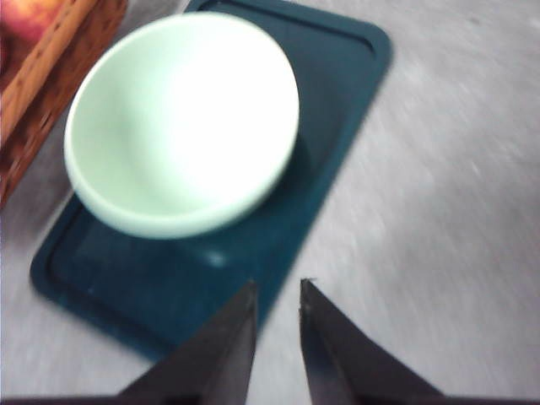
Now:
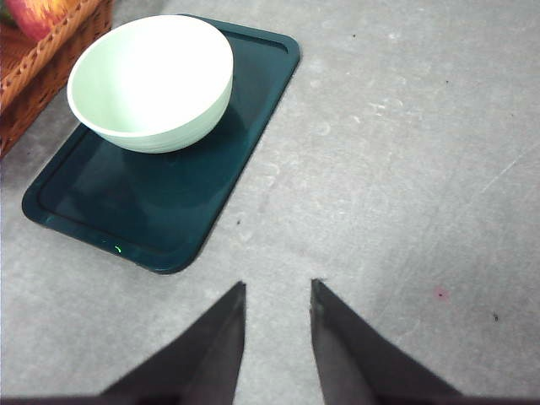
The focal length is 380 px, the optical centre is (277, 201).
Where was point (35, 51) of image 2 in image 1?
[20, 75]
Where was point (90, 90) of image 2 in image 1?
[99, 134]
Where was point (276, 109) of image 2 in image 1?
[353, 146]
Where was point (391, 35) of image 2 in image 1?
[534, 21]
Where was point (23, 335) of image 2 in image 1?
out of view
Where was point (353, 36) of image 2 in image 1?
[475, 22]
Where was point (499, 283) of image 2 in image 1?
out of view
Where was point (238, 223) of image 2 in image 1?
hidden
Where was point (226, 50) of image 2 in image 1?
[288, 80]
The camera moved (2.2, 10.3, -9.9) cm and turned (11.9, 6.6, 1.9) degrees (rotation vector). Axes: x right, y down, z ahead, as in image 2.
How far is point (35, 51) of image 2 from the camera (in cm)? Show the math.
Same point in image 1: (20, 75)
Lens distortion: small
Without the rotation = (20, 75) rotated by (-11.9, -6.6, -1.9) degrees = (-38, 160)
Disparity in y = 160 - 51 = 109 px
Pixels from centre = 160 - 201 = -41 px
Depth = (focal length * move down - pixels from centre * move ahead) / disparity = (380 * 10.3 - (-41) * (-9.9)) / 109 = (3914 - 405.9) / 109 = 3508.1 / 109 = 32.2 cm
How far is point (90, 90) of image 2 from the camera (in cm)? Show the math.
Same point in image 1: (99, 134)
Lens distortion: small
Without the rotation = (99, 134) rotated by (-11.9, -6.6, -1.9) degrees = (44, 219)
Disparity in y = 219 - 90 = 129 px
Pixels from centre = 219 - 201 = 18 px
Depth = (focal length * move down - pixels from centre * move ahead) / disparity = (380 * 10.3 - 18 * (-9.9)) / 129 = (3914 - (-178.2)) / 129 = 4092.2 / 129 = 31.7 cm
